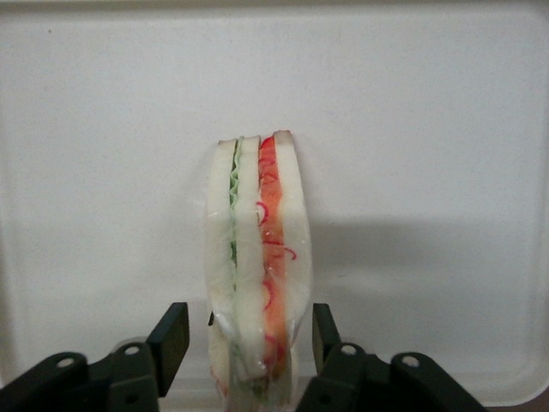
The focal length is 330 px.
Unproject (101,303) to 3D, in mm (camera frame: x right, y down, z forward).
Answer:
(-120, 63, 226)

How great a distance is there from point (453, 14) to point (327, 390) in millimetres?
222

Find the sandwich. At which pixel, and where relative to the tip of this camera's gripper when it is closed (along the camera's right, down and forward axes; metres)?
(257, 257), offset (0.004, -0.031, -0.015)

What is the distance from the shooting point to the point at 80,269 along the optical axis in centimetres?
22.3

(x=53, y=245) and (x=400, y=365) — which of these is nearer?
(x=400, y=365)

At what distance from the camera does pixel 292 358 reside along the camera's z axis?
14.2 centimetres

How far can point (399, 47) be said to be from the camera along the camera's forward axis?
0.665ft

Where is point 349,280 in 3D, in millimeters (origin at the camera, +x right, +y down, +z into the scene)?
(49, 47, 223)

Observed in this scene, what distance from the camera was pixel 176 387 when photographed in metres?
0.234

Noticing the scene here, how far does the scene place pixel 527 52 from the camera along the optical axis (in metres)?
0.203

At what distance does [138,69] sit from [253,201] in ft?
0.395

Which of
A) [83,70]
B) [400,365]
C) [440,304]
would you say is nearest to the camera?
[400,365]

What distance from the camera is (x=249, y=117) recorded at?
209mm

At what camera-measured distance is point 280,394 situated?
0.460 ft

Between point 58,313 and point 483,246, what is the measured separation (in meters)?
0.291

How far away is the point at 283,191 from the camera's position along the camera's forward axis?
16.3 cm

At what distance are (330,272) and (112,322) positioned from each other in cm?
15.3

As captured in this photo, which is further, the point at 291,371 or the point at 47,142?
the point at 47,142
